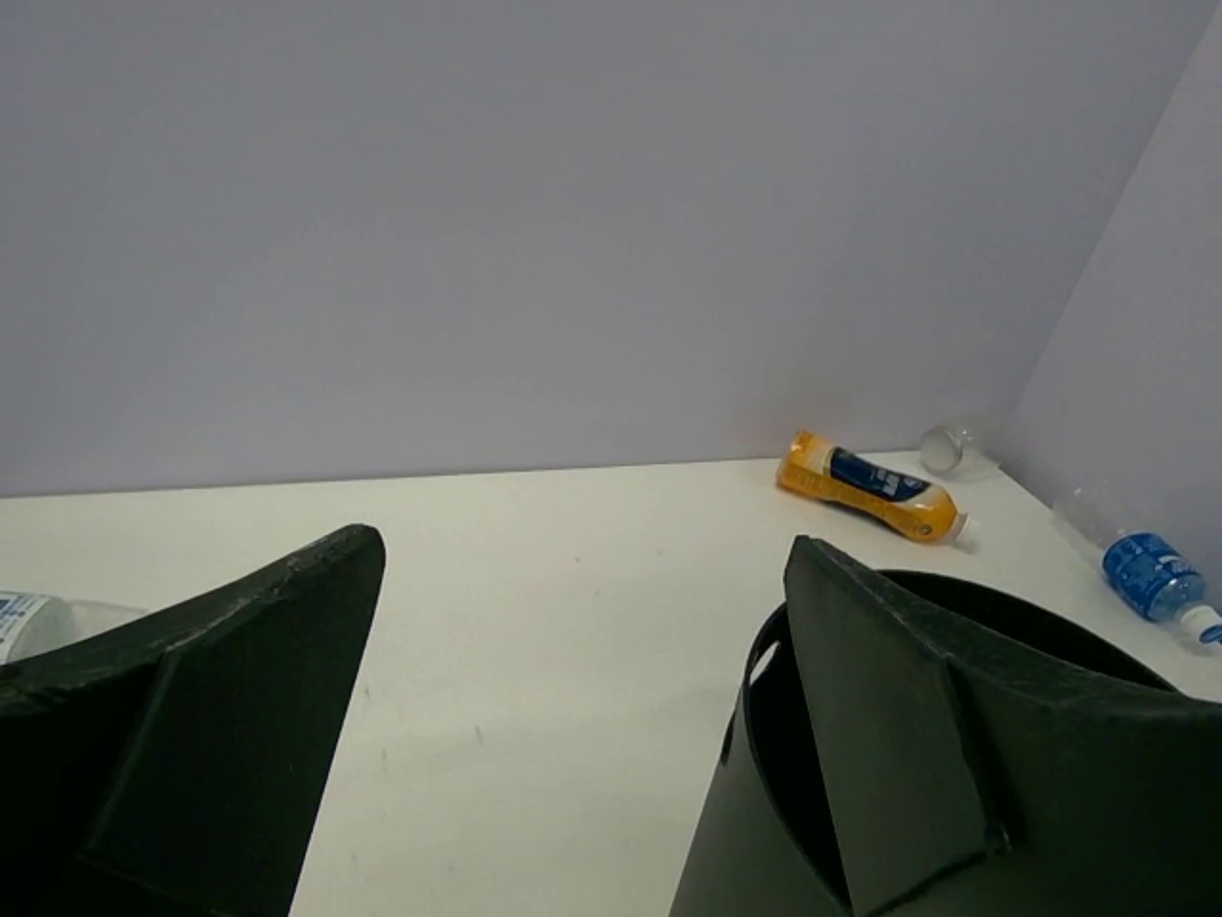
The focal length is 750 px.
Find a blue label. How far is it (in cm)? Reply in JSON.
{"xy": [846, 467], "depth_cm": 80.3}
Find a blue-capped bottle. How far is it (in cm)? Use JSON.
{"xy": [1142, 568], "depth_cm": 73.8}
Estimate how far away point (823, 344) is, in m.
0.827
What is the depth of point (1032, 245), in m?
0.841
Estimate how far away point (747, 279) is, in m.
0.749
